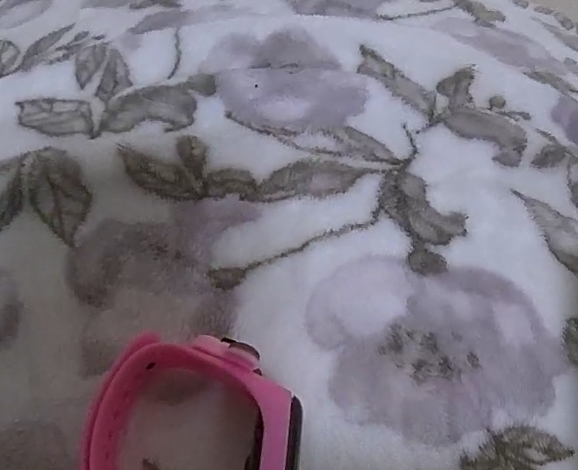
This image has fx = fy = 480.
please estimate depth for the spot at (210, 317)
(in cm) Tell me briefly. About 12.7 centimetres from the camera.
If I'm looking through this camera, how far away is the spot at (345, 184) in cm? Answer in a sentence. It's 15.9 centimetres away.
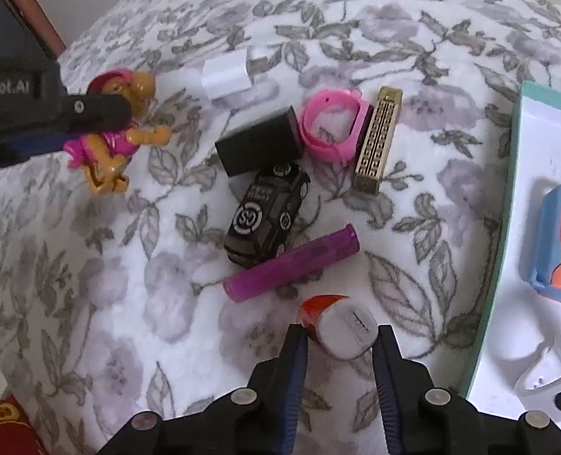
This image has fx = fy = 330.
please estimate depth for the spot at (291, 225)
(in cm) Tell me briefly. About 20.6 centimetres from the camera.
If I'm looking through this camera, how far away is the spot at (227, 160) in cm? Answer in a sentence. It's 20.8 centimetres away.
